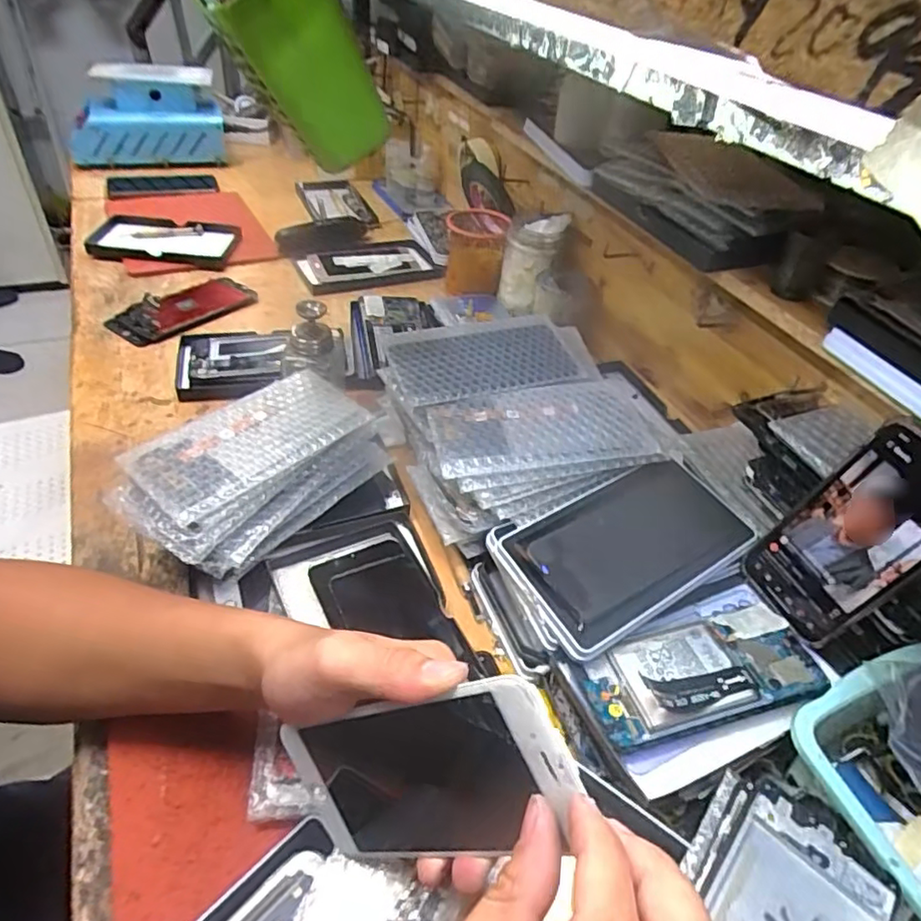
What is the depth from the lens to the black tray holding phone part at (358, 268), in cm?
84.9
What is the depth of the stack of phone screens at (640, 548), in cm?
45.0
